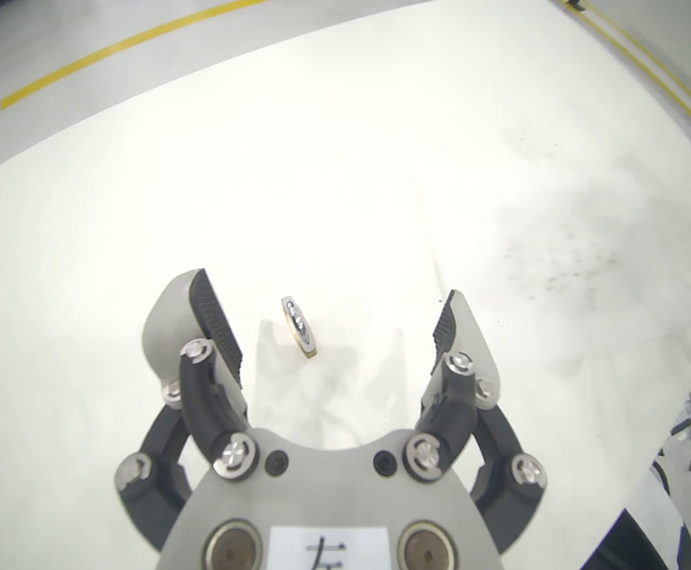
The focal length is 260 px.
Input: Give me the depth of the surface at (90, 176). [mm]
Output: 218
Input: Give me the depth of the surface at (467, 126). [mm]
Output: 281
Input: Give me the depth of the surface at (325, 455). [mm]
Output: 61
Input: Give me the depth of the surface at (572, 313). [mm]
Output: 232
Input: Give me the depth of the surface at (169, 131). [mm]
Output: 239
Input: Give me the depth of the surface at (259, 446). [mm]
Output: 63
